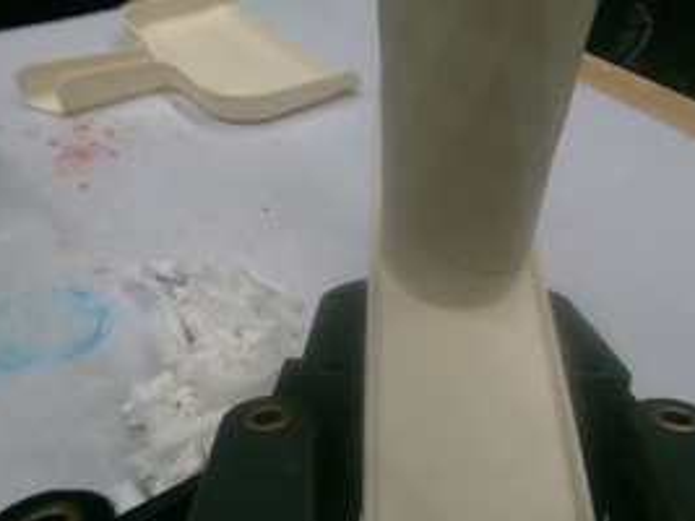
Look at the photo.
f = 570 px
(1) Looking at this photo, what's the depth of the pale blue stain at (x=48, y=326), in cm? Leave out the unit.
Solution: 23.3
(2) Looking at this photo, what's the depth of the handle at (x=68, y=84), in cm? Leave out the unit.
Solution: 33.1
